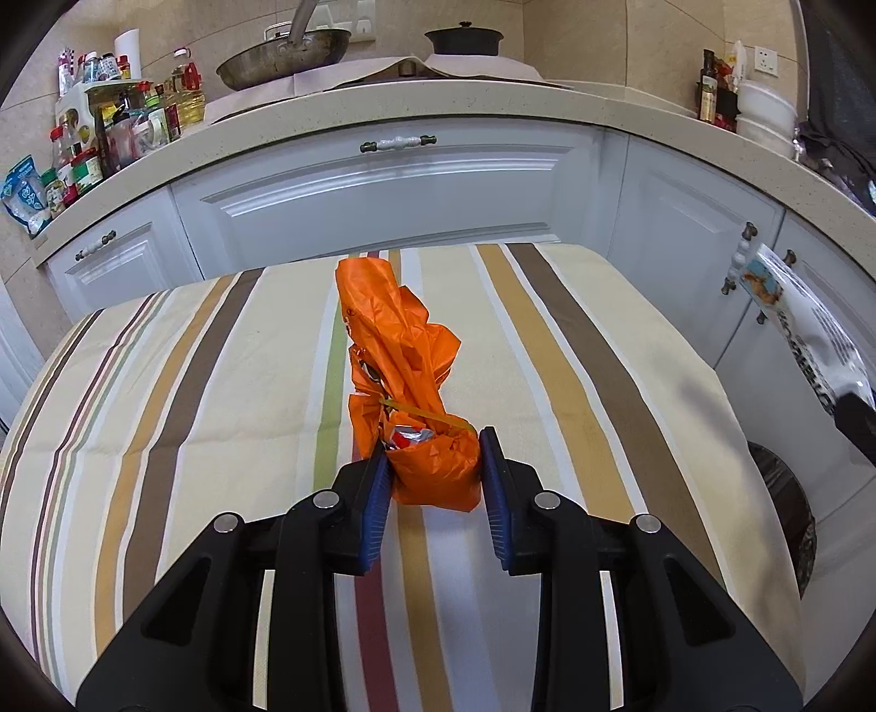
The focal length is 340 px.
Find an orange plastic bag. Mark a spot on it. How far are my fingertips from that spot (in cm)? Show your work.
Where the fingertips would meet: at (439, 441), depth ≈ 13.1 cm
Orange plastic bag: at (403, 357), depth ≈ 10.1 cm
Forward = object depth - fingertip depth = 10.1 - 13.1 = -3.0 cm
Right of the fingertips ≈ -1.1 cm
Down from the fingertips ≈ -3.4 cm
Total distance = sqrt(forward^2 + right^2 + down^2) = sqrt((-3.0)^2 + (-1.1)^2 + (-3.4)^2) = 4.7 cm
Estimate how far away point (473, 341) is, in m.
0.223
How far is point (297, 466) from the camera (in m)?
0.157
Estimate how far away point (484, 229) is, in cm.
60.9
